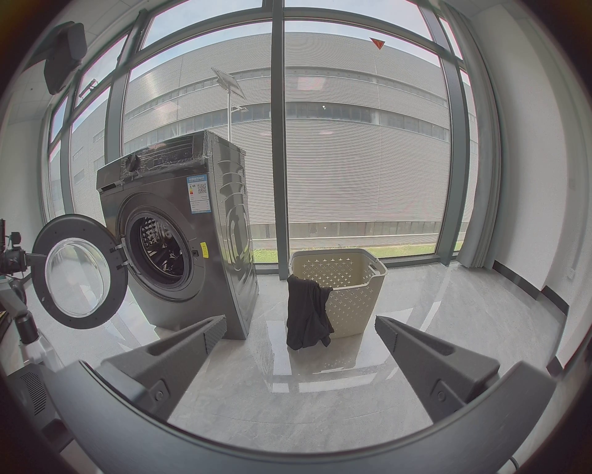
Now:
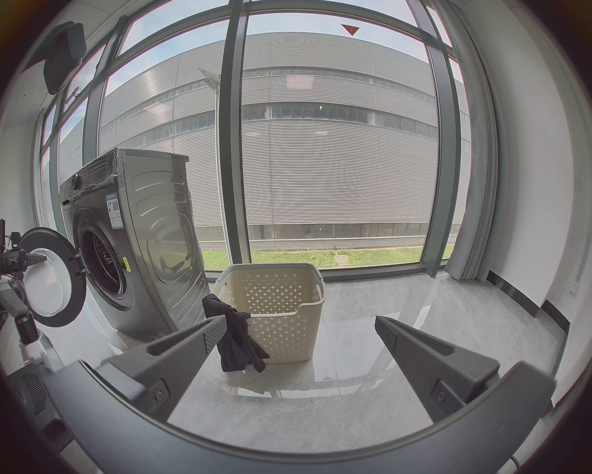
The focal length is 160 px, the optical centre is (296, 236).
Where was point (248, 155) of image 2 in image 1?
[294, 155]
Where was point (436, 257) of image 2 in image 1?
[449, 248]
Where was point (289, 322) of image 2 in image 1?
[359, 294]
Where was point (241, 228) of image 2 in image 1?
[286, 221]
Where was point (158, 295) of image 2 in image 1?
[232, 281]
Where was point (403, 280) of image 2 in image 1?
[422, 269]
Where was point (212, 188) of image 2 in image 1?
[257, 183]
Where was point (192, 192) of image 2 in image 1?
hidden
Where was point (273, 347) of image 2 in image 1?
[339, 321]
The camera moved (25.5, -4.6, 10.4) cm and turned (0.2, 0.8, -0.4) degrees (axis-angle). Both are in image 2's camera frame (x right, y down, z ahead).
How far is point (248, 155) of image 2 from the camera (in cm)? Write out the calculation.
In image 1: (294, 155)
Lens distortion: too large to triangulate
Estimated depth: about 85.2 cm
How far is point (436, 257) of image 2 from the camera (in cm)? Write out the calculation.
In image 1: (449, 248)
Lens distortion: too large to triangulate
Estimated depth: about 101.1 cm
